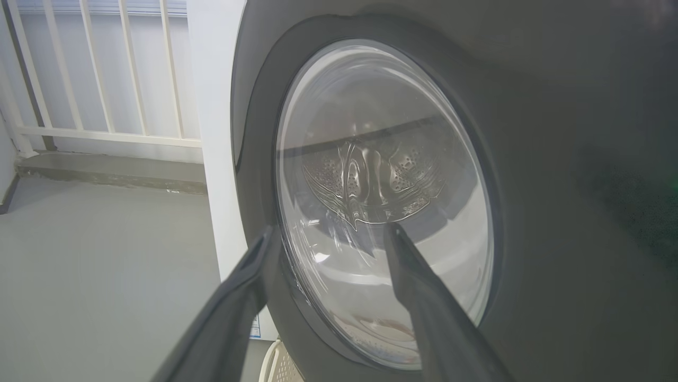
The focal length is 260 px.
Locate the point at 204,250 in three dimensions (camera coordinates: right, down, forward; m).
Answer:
(-0.455, 0.231, 0.895)

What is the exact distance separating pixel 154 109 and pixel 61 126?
1.435 ft

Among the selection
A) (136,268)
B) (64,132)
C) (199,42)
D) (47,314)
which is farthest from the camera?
(64,132)

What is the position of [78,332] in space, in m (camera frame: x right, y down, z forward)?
(-0.603, 0.348, 0.575)

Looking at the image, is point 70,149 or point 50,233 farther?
point 70,149

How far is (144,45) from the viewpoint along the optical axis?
0.971m

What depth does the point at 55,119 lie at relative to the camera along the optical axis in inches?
42.22

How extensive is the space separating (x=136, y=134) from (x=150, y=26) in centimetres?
44.4

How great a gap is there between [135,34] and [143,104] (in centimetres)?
26.6

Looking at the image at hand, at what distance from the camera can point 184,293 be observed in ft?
2.350

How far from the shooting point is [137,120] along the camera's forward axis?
1095mm

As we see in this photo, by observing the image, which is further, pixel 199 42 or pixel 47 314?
pixel 47 314

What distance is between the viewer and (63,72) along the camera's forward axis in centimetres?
96.7

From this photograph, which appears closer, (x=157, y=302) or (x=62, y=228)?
(x=157, y=302)

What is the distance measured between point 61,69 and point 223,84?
3.678 feet

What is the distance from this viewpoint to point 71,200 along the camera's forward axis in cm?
111.4

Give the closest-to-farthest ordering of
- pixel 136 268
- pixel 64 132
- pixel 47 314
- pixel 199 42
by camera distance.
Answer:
pixel 199 42
pixel 47 314
pixel 136 268
pixel 64 132

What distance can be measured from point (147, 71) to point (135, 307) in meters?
0.876

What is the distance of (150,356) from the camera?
1.793 feet

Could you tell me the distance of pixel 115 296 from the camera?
0.682 metres

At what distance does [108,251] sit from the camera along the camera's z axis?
84.7cm

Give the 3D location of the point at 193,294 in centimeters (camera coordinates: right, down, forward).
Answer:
(-39.9, 30.7, 71.8)

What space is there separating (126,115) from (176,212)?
459mm
